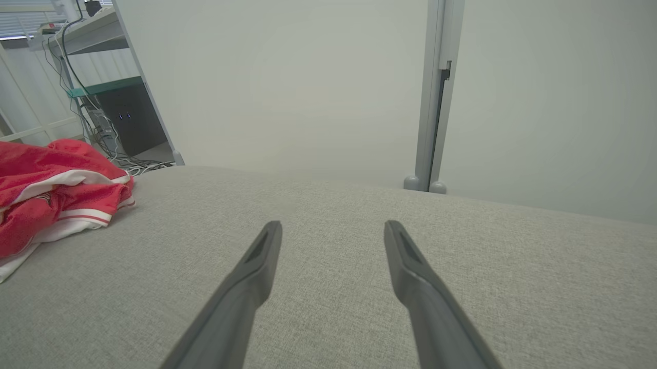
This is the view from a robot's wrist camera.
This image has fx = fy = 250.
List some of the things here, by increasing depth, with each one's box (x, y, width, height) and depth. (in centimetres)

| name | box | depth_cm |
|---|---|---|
| white partition panel | [433, 0, 224, 224] | 43.7 |
| white partition panel | [115, 0, 313, 187] | 62.7 |
| white desk | [30, 7, 99, 51] | 106.2 |
| black computer tower | [95, 84, 71, 72] | 177.3 |

